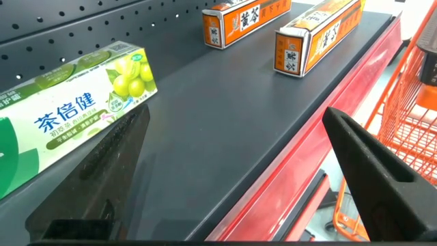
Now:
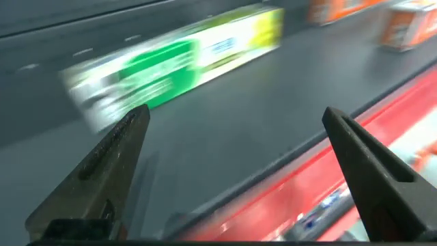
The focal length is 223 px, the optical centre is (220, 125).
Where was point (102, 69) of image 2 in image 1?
out of view
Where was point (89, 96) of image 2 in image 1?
out of view
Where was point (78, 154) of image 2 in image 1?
out of view
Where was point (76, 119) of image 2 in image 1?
out of view
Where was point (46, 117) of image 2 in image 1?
out of view
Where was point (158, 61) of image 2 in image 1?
out of view
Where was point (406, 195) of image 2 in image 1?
on the gripper
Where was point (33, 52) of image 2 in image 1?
out of view
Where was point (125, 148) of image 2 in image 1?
on the gripper
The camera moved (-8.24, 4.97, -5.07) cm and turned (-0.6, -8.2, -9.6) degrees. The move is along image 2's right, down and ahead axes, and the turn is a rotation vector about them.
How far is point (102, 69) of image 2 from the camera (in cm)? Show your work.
Same point in image 1: out of view, so can't triangulate
Estimated depth ≈ 17.6 cm
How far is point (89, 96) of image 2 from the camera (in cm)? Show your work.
Same point in image 1: out of view, so can't triangulate
Estimated depth ≈ 17.6 cm
